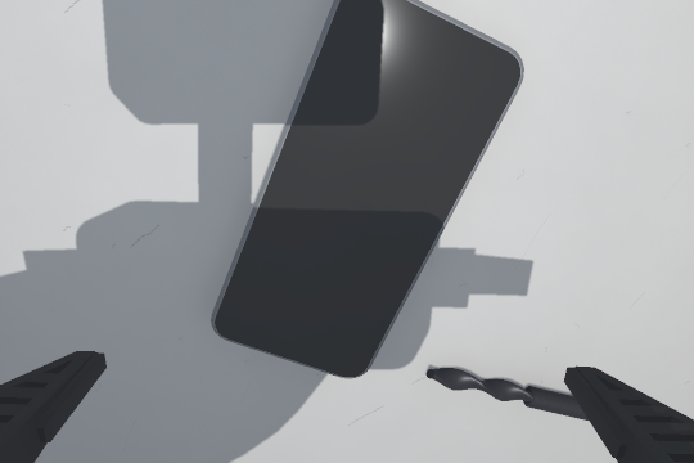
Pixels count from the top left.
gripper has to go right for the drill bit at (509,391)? yes
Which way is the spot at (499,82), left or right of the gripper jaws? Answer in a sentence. To grasp the spot at (499,82), the jaws have to slide right.
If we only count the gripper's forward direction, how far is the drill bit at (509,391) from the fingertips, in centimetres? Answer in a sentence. The axial distance from the jaws to the drill bit at (509,391) is 9.5 cm.
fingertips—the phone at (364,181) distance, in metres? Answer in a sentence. Measured from the fingertips, the phone at (364,181) is 0.092 m away.
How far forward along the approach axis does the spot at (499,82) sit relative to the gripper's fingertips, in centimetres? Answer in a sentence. Projected onto the approach axis, the distance from the fingertips to the spot at (499,82) comes to 9.2 cm.
